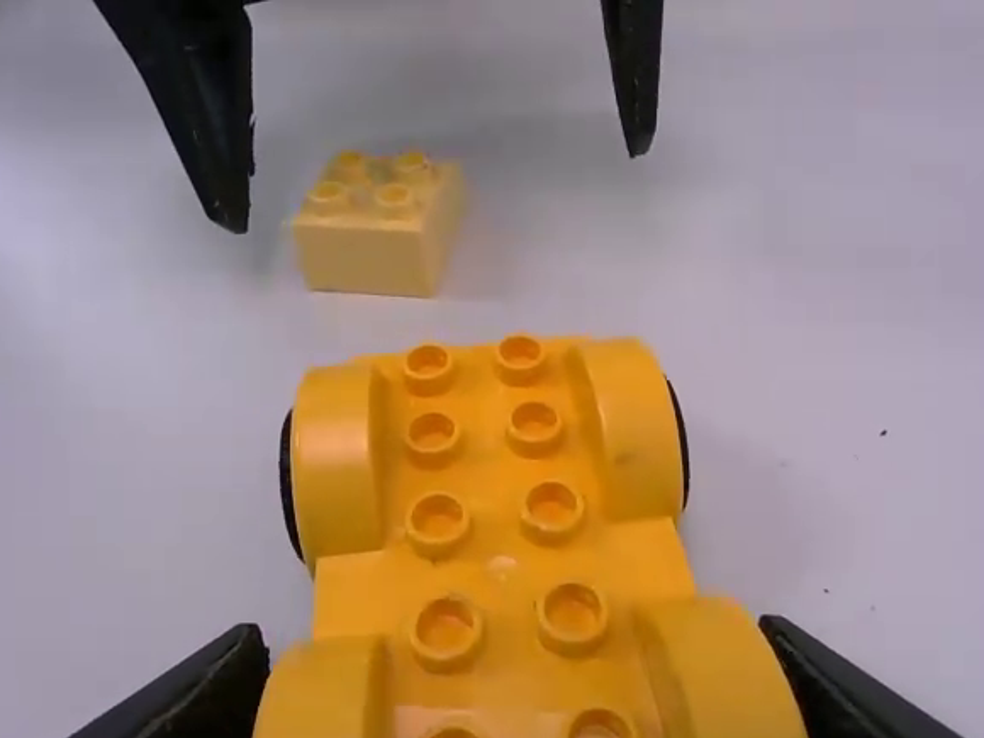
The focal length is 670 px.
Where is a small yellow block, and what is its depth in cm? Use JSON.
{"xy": [377, 219], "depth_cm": 15.4}
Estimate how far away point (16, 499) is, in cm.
12.8
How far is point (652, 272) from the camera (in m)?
0.169
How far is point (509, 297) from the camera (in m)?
0.164
